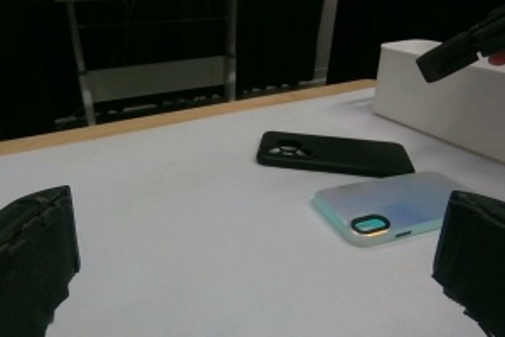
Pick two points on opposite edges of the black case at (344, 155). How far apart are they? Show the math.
Actual span ≈ 16.0 cm
Edge pixels: (260, 148), (409, 162)
Apparent span = √((409 − 260)² + (162 − 148)²) = 150 px
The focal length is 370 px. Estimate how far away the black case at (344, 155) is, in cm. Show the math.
Distance = focal length × actual span ÷ apparent span = 370 × 16.0 ÷ 150 = 39.5 cm
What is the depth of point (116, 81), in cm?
173.5
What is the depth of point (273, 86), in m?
2.651
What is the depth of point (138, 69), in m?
1.751
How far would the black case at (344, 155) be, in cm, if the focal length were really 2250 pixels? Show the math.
Distance = focal length × actual span ÷ apparent span = 2250 × 16.0 ÷ 150 = 240.0 cm
